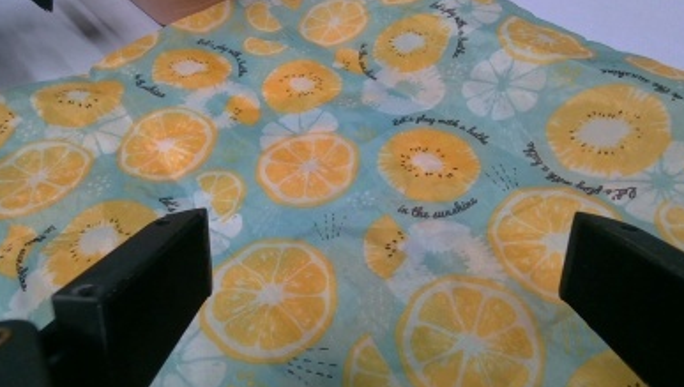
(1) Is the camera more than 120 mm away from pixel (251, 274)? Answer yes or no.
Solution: Yes
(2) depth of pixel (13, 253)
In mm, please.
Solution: Around 165 mm
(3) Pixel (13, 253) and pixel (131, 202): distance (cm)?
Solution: Around 5.1 cm
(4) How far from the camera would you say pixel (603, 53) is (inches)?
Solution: Around 7.9 in
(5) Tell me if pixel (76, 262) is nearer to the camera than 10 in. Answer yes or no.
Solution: Yes
